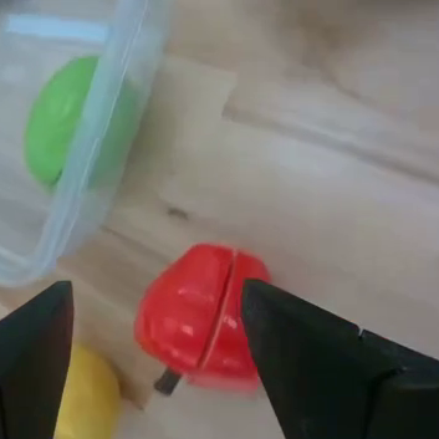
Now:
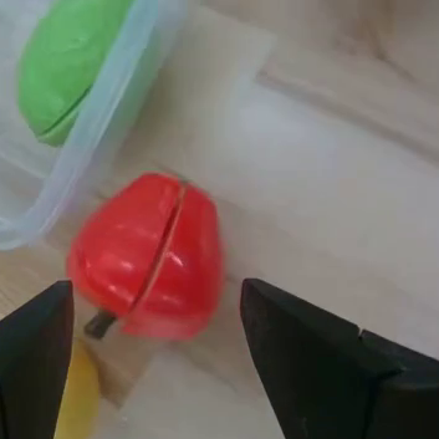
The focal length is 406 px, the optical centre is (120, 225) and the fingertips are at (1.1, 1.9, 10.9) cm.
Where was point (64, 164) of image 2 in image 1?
[56, 209]
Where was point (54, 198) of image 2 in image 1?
[52, 236]
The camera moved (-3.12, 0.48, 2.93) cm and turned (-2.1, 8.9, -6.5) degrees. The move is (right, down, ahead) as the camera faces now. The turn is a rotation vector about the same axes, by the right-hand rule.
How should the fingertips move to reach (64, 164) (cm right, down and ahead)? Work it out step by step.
Same point in image 1: (56, 209)
Lens distortion: small
Without the rotation = (56, 209) rotated by (2.1, -8.9, 6.5) degrees = (-8, 182)
Parallax in x = -8 - 64 = -72 px
Pixels from centre = -8 - 120 = -128 px
Depth = (focal length * move right - pixels from centre * move ahead) / parallax = (406 * (-3.12) - (-128) * 2.93) / (-72) = (-1266.72 - (-375.04)) / (-72) = -891.68 / (-72) = 12.4 cm
Right of the camera = (x - centre x) * depth / focal length = (64 - 120) * 12.4 / 406 = -1.7 cm
Down from the camera = (y - centre y) * depth / focal length = (164 - 225) * 12.4 / 406 = -1.9 cm
Offset = (right, down, depth) - fingertips = (-1.7, -1.9, 12.4) - (1.1, 1.9, 10.9) = (-2.8, -3.8, 1.5) cm
Between the fingers? no
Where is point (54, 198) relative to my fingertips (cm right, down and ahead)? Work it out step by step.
Same point in image 1: (52, 236)
Lens distortion: small
Without the rotation = (52, 236) rotated by (2.1, -8.9, 6.5) degrees = (-15, 210)
Parallax in x = -15 - 54 = -69 px
Pixels from centre = -15 - 120 = -135 px
Depth = (focal length * move right - pixels from centre * move ahead) / parallax = (406 * (-3.12) - (-135) * 2.93) / (-69) = (-1266.72 - (-395.55)) / (-69) = -871.17 / (-69) = 12.6 cm
Right of the camera = (x - centre x) * depth / focal length = (54 - 120) * 12.6 / 406 = -2.0 cm
Down from the camera = (y - centre y) * depth / focal length = (198 - 225) * 12.6 / 406 = -0.8 cm
Offset = (right, down, depth) - fingertips = (-2.0, -0.8, 12.6) - (1.1, 1.9, 10.9) = (-3.1, -2.7, 1.7) cm
Between the fingers? no
